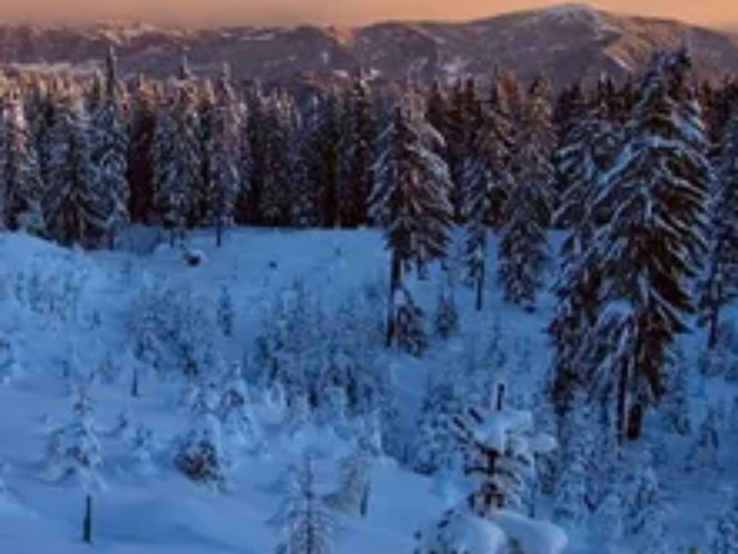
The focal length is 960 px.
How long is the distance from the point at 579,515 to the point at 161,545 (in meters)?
16.0

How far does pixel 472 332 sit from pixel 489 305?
650 cm

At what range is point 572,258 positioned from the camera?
3664 centimetres

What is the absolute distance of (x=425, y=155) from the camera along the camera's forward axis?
1921 inches

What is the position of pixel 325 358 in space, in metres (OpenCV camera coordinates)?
(-2.02, 3.56, 42.31)

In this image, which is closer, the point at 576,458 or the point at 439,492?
the point at 439,492

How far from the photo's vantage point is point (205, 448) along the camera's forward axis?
2186 centimetres

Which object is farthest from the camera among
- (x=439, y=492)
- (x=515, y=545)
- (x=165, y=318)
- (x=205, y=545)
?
(x=165, y=318)

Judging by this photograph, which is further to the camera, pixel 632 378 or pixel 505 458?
pixel 632 378

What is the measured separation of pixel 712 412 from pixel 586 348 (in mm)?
8143

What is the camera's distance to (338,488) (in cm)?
2135

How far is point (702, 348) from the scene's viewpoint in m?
52.5

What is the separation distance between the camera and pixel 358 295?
180ft

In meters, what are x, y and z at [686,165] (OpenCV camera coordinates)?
(8.91, -3.16, 32.04)

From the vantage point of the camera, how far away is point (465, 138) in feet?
253

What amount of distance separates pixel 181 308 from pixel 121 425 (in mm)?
20069

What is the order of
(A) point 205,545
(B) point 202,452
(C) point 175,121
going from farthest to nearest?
1. (C) point 175,121
2. (B) point 202,452
3. (A) point 205,545

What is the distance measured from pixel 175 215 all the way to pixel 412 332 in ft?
87.6

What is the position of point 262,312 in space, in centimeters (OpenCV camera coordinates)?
(-553, 178, 4915)

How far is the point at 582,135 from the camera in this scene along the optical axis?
50967 millimetres

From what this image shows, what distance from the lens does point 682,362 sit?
45854 millimetres

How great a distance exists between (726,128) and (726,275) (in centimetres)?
1035

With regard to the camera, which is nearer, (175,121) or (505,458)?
(505,458)
